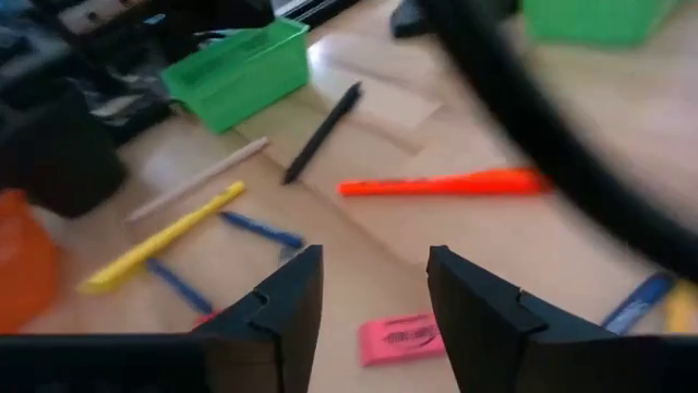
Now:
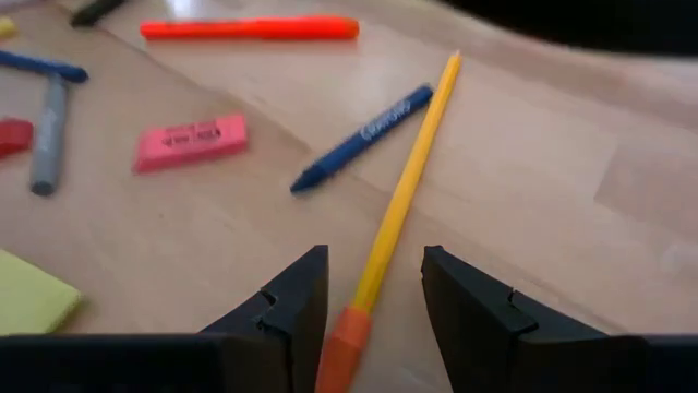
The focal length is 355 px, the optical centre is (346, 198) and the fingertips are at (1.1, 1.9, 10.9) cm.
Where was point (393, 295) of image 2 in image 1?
out of view
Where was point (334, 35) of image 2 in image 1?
[520, 191]
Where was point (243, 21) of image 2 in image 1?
[433, 179]
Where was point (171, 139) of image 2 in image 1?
[391, 336]
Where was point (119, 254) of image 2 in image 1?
out of view
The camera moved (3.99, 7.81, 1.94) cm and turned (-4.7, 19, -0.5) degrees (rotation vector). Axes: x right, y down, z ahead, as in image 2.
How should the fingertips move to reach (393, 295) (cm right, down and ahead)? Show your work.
Same point in image 1: out of view, so can't triangulate
Estimated depth ≈ 11.4 cm
Right of the camera = (x - centre x) · depth / focal length = (393 - 346) · 11.4 / 355 = 1.5 cm
Down from the camera = (y - centre y) · depth / focal length = (295 - 198) · 11.4 / 355 = 3.1 cm
Offset = (right, down, depth) - fingertips = (1.5, 3.1, 11.4) - (1.1, 1.9, 10.9) = (0.4, 1.2, 0.5) cm
Is that point where the fingertips would close? maybe
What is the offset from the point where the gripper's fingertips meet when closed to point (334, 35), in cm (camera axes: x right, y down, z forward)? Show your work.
Same point in image 1: (520, 191)
Lens distortion: small
With the camera's turn undone = (520, 191) rotated by (4.7, -19, 0.5) degrees = (391, 164)
Disparity in y = 164 - 35 = 129 px
Pixels from centre = 164 - 198 = -34 px
Depth = (focal length · move down - pixels from centre · move ahead) / disparity = (355 · 7.81 - (-34) · 1.94) / 129 = (2772.55 - (-65.96)) / 129 = 2838.51 / 129 = 22.0 cm
Right of the camera = (x - centre x) · depth / focal length = (334 - 346) · 22.0 / 355 = -0.7 cm
Down from the camera = (y - centre y) · depth / focal length = (35 - 198) · 22.0 / 355 = -10.1 cm
Offset = (right, down, depth) - fingertips = (-0.7, -10.1, 22.0) - (1.1, 1.9, 10.9) = (-1.8, -12.0, 11.1) cm
Is that point where the fingertips would close? no
